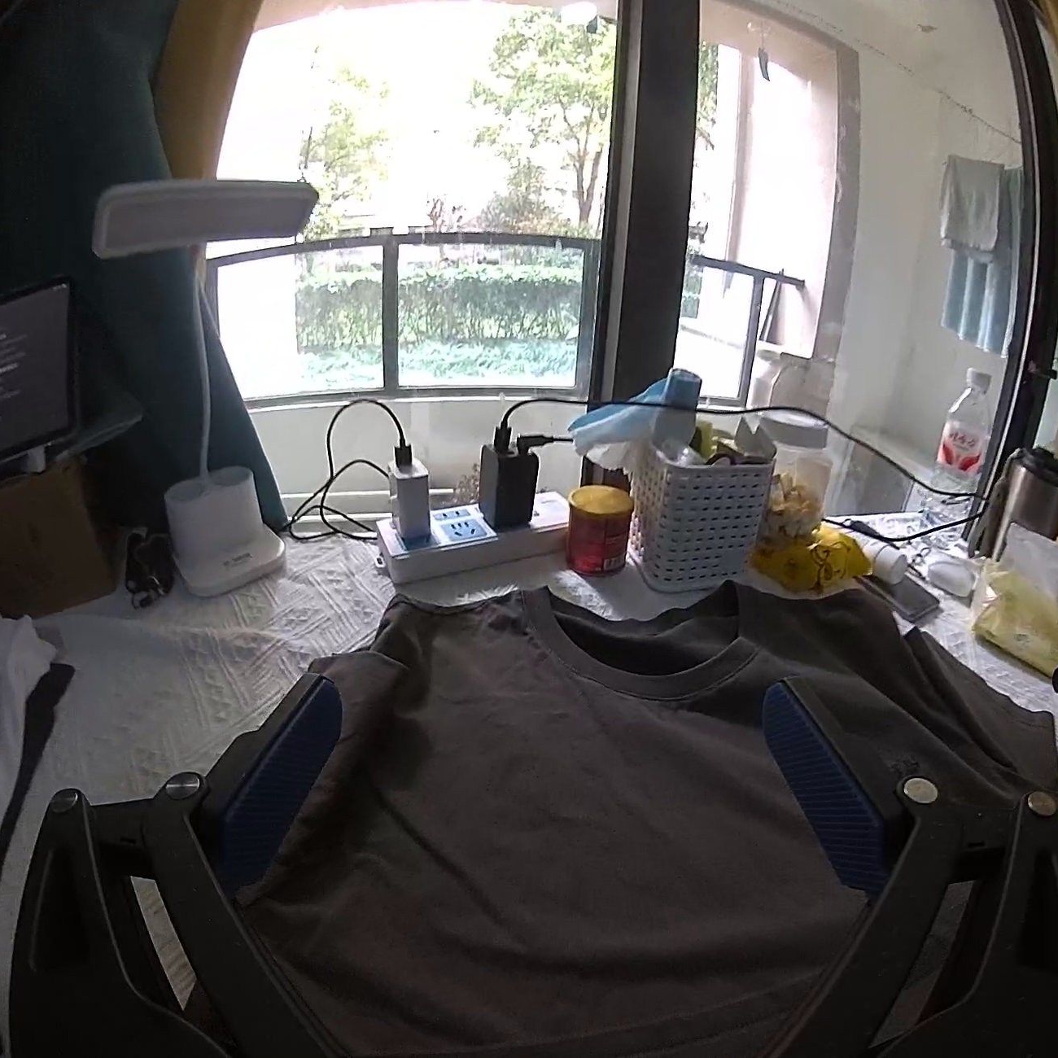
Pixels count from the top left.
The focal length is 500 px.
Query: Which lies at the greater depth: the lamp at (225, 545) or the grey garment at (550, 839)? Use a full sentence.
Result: Looking at the lamp at (225, 545) and the grey garment at (550, 839), the one further back is the lamp.
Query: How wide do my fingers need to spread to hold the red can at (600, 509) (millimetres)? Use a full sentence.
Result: The breadth of the red can at (600, 509) is about 50 millimetres.
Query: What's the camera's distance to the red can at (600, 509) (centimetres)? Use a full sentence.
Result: Along the camera's viewing axis, the red can at (600, 509) is 40.4 centimetres out.
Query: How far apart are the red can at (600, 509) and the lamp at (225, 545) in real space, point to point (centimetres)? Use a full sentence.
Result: A straight line from the red can at (600, 509) to the lamp at (225, 545) would be 33.0 centimetres long.
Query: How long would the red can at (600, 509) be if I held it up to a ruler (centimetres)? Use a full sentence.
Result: Measured end to end, the red can at (600, 509) is approximately 7.6 centimetres.
